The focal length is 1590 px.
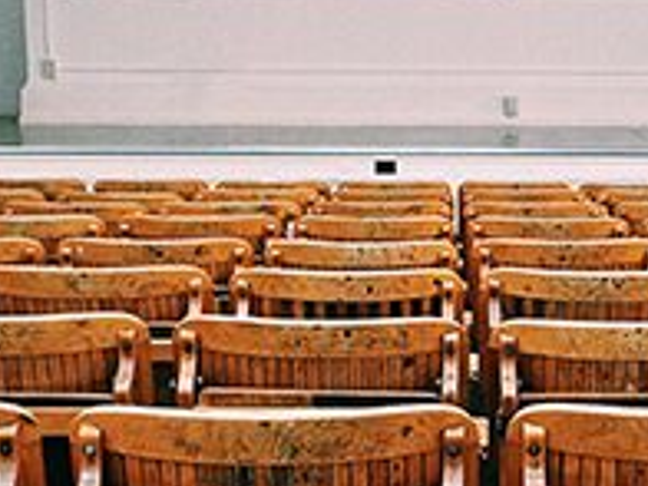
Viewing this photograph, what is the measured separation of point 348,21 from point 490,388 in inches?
303

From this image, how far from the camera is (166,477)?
2.26 m

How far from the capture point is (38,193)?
254 inches

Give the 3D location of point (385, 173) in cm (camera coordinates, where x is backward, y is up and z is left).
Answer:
(-924, 40, -36)

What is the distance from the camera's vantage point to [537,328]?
9.35 feet

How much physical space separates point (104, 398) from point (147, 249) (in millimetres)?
1415

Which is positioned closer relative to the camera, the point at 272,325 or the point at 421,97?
the point at 272,325

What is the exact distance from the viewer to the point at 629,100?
1068 cm

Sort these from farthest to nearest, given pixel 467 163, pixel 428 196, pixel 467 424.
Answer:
pixel 467 163 → pixel 428 196 → pixel 467 424

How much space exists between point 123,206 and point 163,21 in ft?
17.6

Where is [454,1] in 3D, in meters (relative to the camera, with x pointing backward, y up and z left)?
(-10.74, 1.62, -0.88)

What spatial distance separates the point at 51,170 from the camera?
9316 mm

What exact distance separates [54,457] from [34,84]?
826cm

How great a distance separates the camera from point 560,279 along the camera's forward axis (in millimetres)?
3510

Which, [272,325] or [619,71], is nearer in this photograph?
[272,325]

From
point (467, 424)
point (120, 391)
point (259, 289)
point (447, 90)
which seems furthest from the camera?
point (447, 90)

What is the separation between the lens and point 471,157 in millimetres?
9081

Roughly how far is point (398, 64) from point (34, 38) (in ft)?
7.83

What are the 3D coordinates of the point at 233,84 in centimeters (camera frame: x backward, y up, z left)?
(-1088, 106, 59)

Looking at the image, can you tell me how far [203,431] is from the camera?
2.19 m

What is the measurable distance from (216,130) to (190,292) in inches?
278

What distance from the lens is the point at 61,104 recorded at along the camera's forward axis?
10964mm

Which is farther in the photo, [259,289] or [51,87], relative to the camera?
[51,87]
